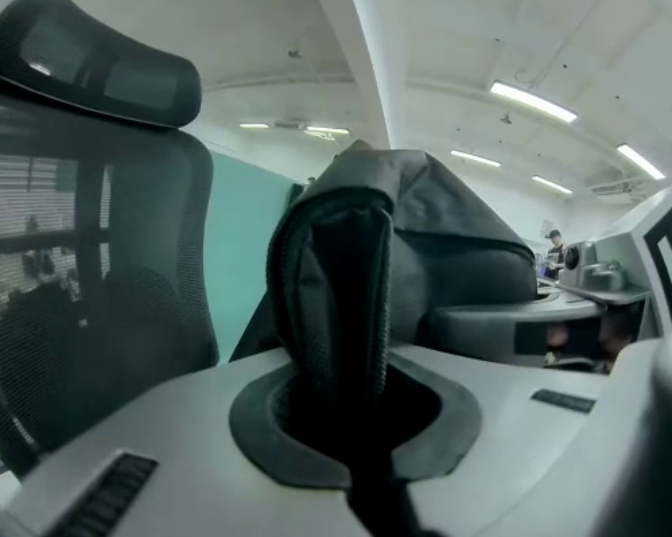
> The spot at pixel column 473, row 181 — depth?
Looks like 15.6 feet.
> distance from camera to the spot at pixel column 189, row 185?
Looks like 1.0 feet.
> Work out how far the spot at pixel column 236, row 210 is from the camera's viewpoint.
Roughly 1.9 feet from the viewpoint.
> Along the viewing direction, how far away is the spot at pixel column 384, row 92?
The depth is 5.5 feet.
